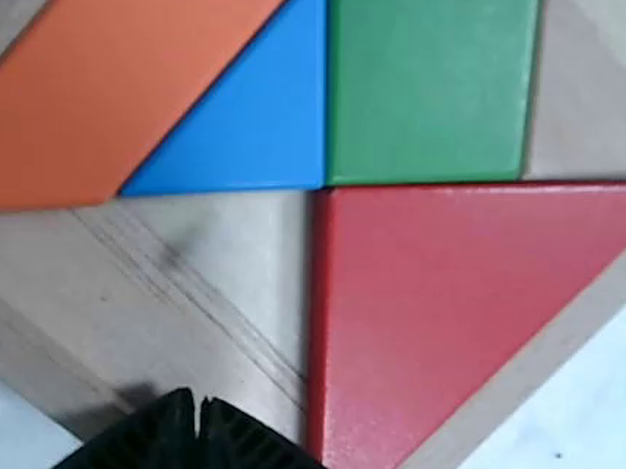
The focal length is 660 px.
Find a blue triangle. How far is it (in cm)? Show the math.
Pixel: (246, 126)
Edge pixels: (217, 81), (326, 176)
Size in the image = sqrt((326 - 217)^2 + (176 - 81)^2) = 145 px
Physical size ≈ 2.7 cm
Depth = focal length * physical size / size in the image = 660 * 2.7 / 145 = 12.3 cm
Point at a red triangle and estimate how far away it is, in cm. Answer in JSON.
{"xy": [443, 303], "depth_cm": 14.0}
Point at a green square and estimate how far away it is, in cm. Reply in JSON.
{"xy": [429, 75], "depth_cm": 12.7}
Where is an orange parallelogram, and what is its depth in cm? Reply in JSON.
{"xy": [85, 89], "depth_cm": 11.6}
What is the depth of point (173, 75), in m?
0.118
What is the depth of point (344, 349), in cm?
13.9
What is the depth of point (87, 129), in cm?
11.8
